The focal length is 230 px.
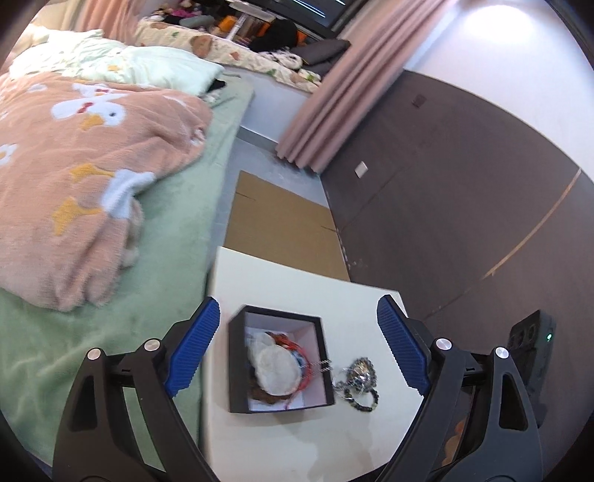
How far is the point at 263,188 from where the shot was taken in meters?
1.354

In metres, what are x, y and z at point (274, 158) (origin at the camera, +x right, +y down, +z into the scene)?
(-0.176, -0.613, 1.701)

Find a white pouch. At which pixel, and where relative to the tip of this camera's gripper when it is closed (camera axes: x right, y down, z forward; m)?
[277,373], offset (-0.021, 0.115, 0.089)

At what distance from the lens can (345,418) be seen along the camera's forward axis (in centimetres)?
24.8

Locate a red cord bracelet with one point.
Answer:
(285, 341)

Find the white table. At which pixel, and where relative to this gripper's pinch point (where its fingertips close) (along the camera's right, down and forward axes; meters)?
[282, 281], offset (-0.023, 0.037, 0.232)

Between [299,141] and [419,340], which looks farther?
[299,141]

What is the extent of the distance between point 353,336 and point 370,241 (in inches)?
34.70

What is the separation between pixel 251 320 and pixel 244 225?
0.849 m

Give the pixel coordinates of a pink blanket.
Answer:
[74, 156]

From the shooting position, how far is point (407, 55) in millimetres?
1091

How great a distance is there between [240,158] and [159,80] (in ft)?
3.225

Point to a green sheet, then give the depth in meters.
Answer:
(178, 230), 0.317 meters

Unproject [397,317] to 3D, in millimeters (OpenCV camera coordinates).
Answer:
(45, 36, 90)

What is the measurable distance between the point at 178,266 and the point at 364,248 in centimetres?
105.9

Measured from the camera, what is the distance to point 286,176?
1.616 metres

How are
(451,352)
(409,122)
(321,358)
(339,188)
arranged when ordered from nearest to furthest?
(451,352)
(321,358)
(409,122)
(339,188)

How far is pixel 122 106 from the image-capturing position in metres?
0.270

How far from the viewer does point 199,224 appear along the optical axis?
352 millimetres

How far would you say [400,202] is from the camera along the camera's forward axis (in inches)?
42.23

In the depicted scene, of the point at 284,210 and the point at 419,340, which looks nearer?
the point at 419,340

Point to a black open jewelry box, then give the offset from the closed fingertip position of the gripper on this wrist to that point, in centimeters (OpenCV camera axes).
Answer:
[238,366], offset (-5.9, 9.7, 6.9)

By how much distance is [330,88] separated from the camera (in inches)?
50.22
